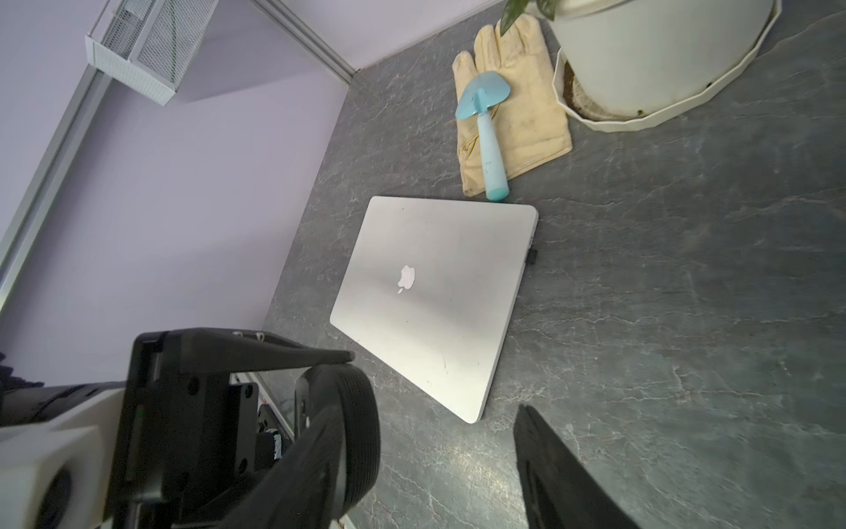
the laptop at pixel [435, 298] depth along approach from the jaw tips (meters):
0.24
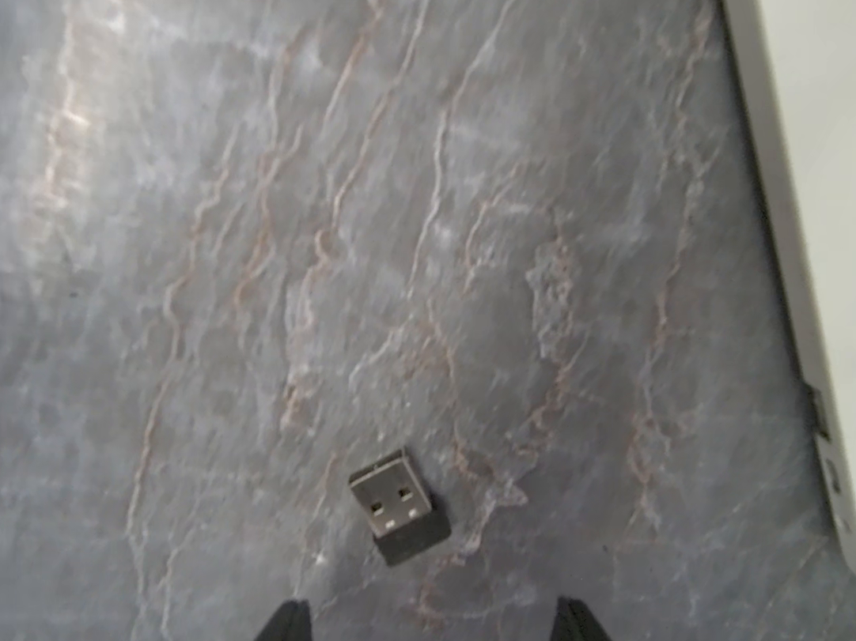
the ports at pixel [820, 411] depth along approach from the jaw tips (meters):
0.03
